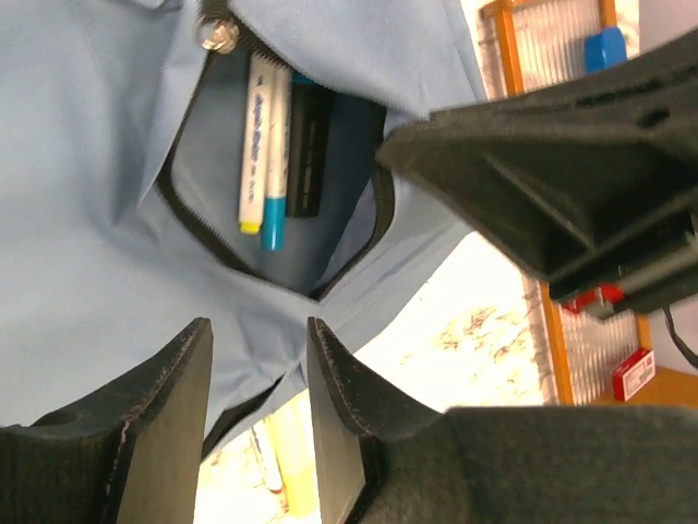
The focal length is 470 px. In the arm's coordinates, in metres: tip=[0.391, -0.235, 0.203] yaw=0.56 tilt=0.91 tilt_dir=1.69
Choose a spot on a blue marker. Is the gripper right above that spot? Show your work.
Blue marker: pixel (277, 175)
Going straight down, the gripper lands at: (160, 289)
Error right in the picture: about 0.057 m
Error up in the picture: about 0.061 m
Picture right, in the arm's axes = (cos(yaw), sin(yaw)) = (cos(0.56), sin(0.56)) = (0.847, 0.531)
Picture up, in the arm's axes = (-sin(yaw), cos(yaw)) = (-0.531, 0.847)
Move = error right * picture right + error up * picture up = 0.057 * (0.847, 0.531) + 0.061 * (-0.531, 0.847) = (0.016, 0.082) m
New position = tip + move = (0.391, -0.235) + (0.016, 0.082) = (0.407, -0.153) m
Distance to move = sqrt(0.016^2 + 0.082^2) = 0.084 m
Lined up (within 0.02 m)? 0.084 >= 0.02, so no
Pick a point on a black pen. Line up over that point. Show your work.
Black pen: pixel (311, 142)
Going straight down, the gripper lands at: (160, 289)
Error right in the picture: about 0.077 m
Error up in the picture: about 0.079 m
Picture right, in the arm's axes = (cos(yaw), sin(yaw)) = (cos(0.56), sin(0.56)) = (0.847, 0.531)
Picture up, in the arm's axes = (-sin(yaw), cos(yaw)) = (-0.531, 0.847)
Move = error right * picture right + error up * picture up = 0.077 * (0.847, 0.531) + 0.079 * (-0.531, 0.847) = (0.023, 0.108) m
New position = tip + move = (0.391, -0.235) + (0.023, 0.108) = (0.414, -0.127) m
Distance to move = sqrt(0.023^2 + 0.108^2) = 0.110 m
Lined up before moving (within 0.02 m)? 0.110 >= 0.02, so no
